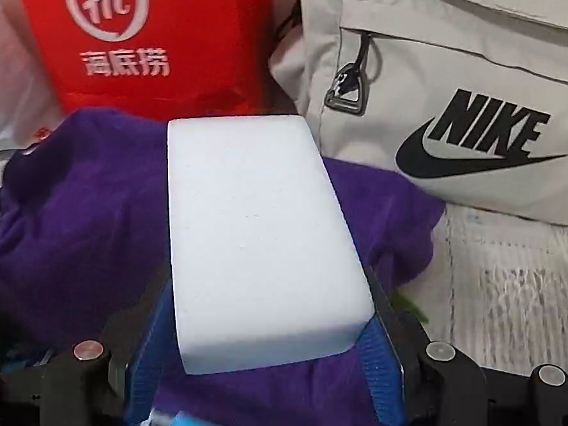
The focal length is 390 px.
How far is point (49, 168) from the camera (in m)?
0.348
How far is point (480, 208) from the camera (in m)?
0.301
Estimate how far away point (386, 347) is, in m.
0.080
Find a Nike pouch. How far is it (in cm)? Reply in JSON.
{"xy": [464, 78], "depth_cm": 25.3}
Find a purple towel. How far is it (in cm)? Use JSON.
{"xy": [76, 240], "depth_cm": 29.8}
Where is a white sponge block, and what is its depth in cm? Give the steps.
Location: (268, 277)
Opposite edges: (171, 248), (349, 232)
Apparent size = √((349 - 171)² + (248 - 232)²) = 179 px
Real size ≈ 5.2 cm
Distance = focal length · real size / apparent size = 390 · 5.2 / 179 = 11.3 cm
